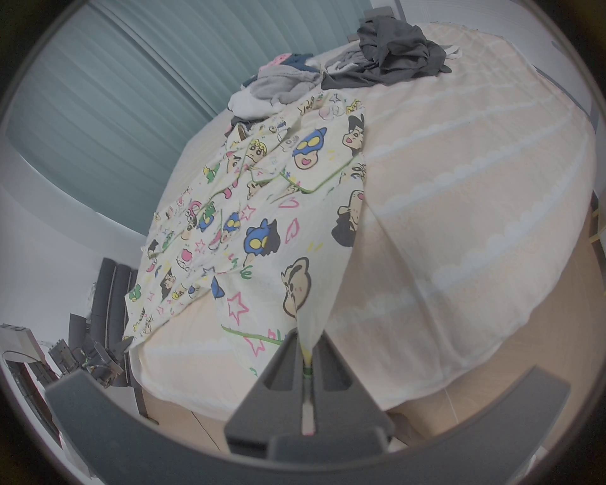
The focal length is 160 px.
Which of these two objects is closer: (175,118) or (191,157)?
(191,157)

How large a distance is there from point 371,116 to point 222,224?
284mm

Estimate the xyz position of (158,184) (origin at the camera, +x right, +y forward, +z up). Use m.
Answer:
(-1.460, 1.263, 0.589)

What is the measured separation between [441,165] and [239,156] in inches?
12.41

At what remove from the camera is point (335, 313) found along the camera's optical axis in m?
0.121

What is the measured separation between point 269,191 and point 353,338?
17.9cm

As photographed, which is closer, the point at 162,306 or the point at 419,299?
the point at 419,299

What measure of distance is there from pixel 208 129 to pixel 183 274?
3.186ft

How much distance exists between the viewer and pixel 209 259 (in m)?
0.199

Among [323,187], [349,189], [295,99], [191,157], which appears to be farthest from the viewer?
[191,157]

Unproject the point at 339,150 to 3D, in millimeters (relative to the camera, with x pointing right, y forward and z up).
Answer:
(42, 172, 107)

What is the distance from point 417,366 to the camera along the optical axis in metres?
0.087

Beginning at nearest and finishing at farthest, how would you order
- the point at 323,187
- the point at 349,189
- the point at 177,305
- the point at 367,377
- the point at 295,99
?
the point at 367,377 → the point at 349,189 → the point at 323,187 → the point at 177,305 → the point at 295,99

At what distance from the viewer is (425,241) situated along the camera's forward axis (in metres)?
0.113

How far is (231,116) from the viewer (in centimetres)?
63.3

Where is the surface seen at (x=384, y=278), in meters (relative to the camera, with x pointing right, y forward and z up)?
(0.063, 0.118, -0.027)

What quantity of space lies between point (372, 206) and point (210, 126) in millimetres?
1151

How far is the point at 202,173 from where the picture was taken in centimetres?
32.8

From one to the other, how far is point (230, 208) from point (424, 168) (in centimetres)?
25.9

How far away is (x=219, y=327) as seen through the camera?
15.9cm

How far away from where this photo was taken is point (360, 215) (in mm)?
148

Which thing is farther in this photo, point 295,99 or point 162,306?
point 295,99

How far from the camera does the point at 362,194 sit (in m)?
0.142
